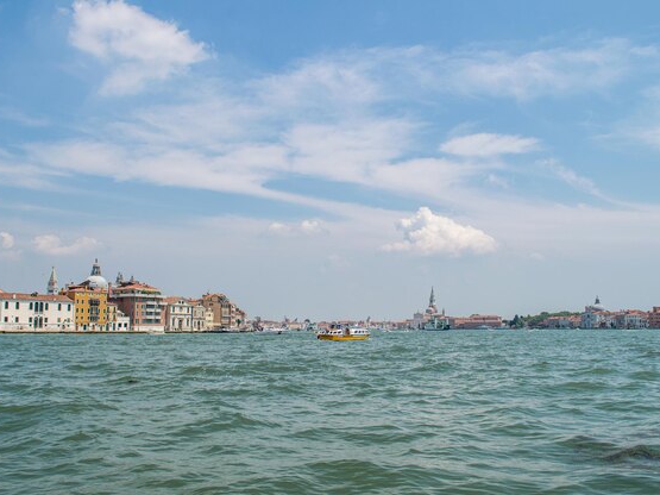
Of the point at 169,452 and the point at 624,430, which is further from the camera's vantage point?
the point at 624,430

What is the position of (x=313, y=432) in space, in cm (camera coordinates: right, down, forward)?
(-34, 381, 1365)

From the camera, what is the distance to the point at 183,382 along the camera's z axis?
79.2 feet

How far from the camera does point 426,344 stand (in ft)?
235

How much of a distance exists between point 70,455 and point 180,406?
5916 mm

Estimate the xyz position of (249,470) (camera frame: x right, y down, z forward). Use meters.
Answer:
(-1.27, 3.50, 10.41)

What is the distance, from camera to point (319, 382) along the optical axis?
2458 cm

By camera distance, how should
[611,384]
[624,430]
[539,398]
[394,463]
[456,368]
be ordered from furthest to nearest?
[456,368], [611,384], [539,398], [624,430], [394,463]

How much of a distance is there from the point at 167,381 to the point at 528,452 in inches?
633

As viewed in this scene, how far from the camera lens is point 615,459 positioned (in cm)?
1085

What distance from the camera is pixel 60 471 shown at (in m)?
10.3

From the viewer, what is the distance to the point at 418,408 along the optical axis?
670 inches

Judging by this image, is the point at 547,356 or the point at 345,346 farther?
the point at 345,346

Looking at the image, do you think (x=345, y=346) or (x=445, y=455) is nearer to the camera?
(x=445, y=455)

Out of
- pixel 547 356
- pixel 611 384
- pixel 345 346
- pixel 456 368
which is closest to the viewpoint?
pixel 611 384

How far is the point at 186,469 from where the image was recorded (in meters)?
10.4

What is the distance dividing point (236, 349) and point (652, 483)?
51.6 meters

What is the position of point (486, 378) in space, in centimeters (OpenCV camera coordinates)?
(605, 507, 2547)

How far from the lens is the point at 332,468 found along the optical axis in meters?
10.6

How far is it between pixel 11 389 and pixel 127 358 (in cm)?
1972

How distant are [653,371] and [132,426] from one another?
73.7 ft

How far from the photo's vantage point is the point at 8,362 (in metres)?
35.8

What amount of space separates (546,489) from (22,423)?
11285mm
